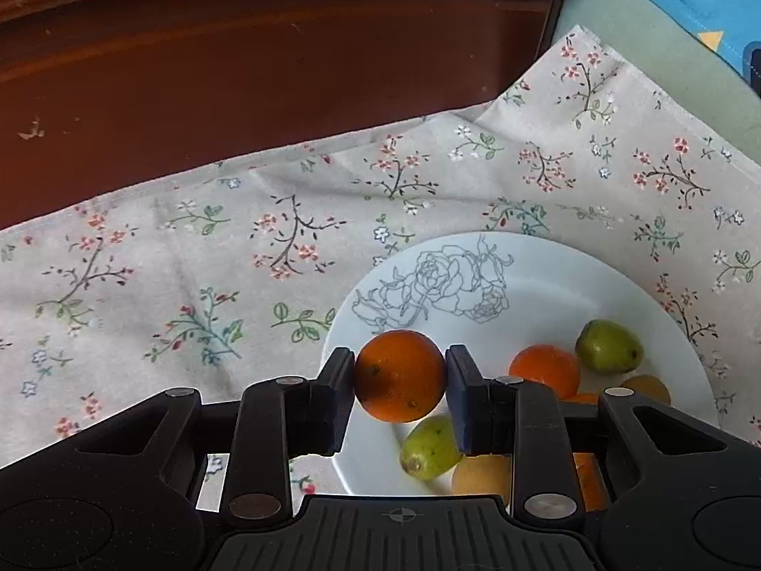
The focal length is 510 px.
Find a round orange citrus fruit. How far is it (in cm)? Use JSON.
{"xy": [401, 376], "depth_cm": 14.5}
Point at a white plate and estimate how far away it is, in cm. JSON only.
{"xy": [495, 293], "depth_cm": 27.4}
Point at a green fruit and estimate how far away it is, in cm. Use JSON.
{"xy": [607, 348], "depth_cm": 22.9}
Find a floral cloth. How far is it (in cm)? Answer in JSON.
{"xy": [213, 278], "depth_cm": 25.5}
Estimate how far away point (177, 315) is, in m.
0.23
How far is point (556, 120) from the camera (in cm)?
38.2
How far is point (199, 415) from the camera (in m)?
0.09
